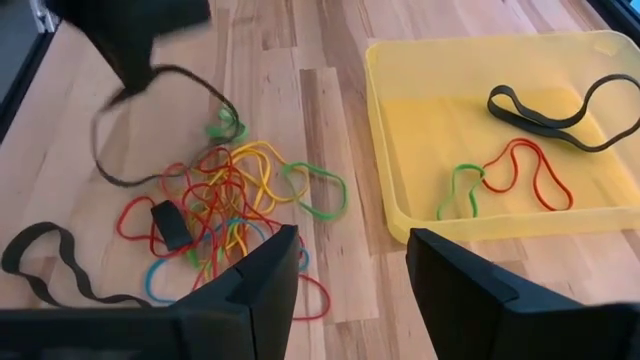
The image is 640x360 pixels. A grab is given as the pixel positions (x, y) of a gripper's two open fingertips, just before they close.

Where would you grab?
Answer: [[153, 243], [199, 215]]

